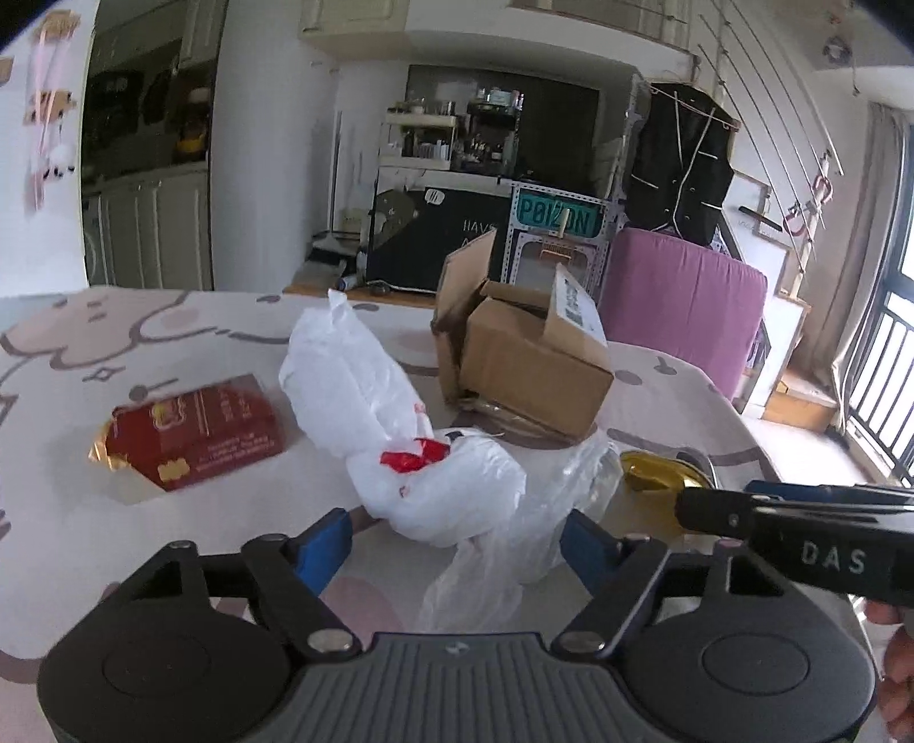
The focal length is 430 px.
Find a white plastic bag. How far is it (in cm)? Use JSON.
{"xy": [353, 400], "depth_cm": 14.6}
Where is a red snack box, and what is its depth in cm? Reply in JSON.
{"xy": [201, 434], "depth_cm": 16.8}
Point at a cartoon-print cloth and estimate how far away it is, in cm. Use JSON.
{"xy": [103, 532], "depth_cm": 13.3}
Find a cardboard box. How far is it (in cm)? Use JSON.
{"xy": [531, 352], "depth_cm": 20.6}
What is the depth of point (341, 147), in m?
1.795
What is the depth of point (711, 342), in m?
1.526
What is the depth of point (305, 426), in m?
0.153
